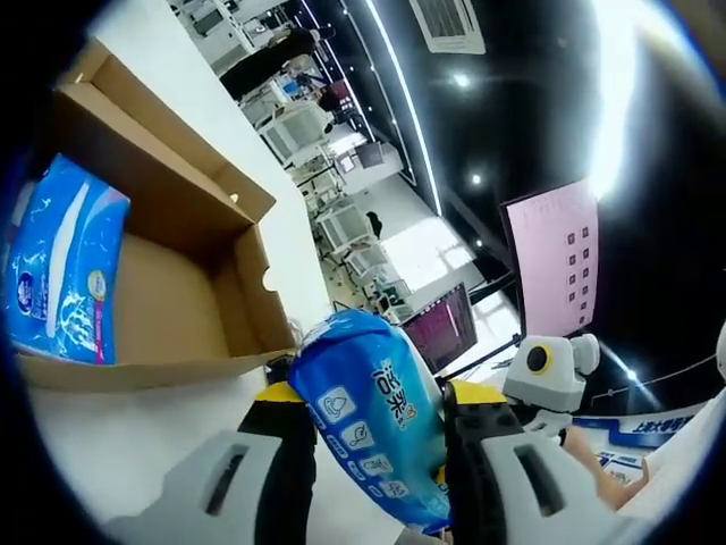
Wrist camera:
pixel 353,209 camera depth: 2.83 m
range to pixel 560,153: 1.66 m
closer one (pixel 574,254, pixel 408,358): pixel 408,358
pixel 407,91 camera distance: 3.11 m
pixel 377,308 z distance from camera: 4.34 m
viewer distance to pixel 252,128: 0.67 m
